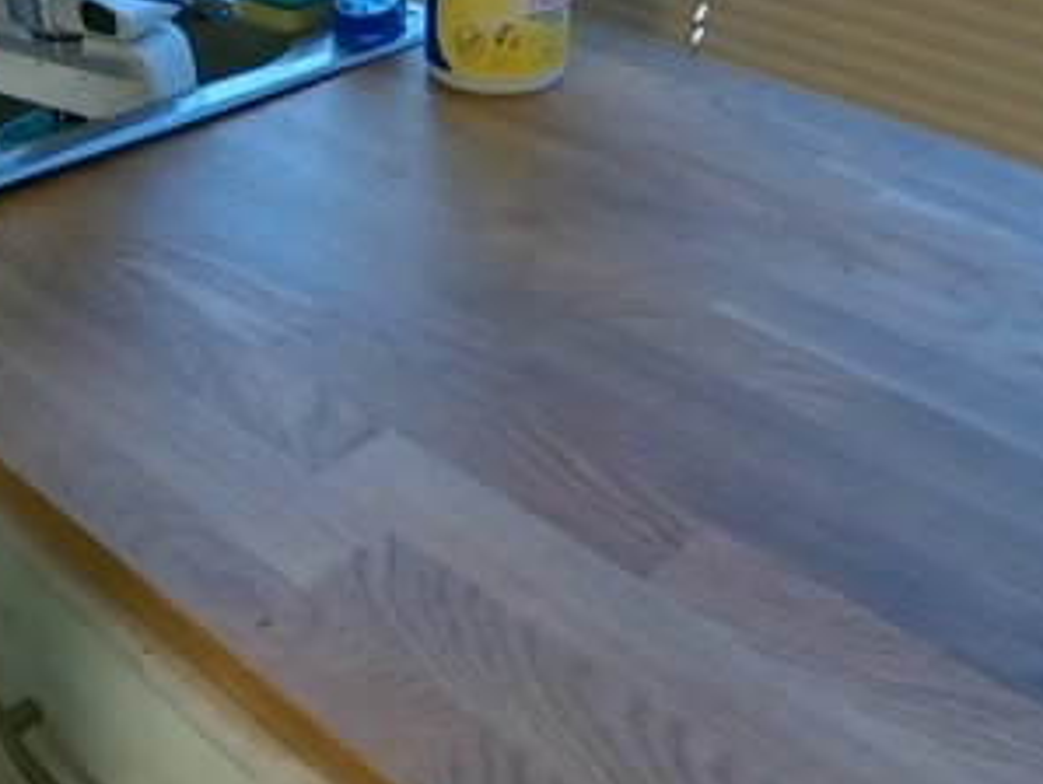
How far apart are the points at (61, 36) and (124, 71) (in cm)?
5.2
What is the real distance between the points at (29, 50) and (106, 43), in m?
0.10
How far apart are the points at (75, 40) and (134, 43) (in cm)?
5.8
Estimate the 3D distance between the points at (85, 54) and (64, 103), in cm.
5.3
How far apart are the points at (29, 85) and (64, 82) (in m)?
0.04
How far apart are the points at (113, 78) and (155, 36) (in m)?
0.05
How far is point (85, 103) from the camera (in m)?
1.02
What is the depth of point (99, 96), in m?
1.01
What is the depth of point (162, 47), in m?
0.97
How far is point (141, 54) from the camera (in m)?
0.96
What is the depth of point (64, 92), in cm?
103.0
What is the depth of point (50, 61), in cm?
102.1
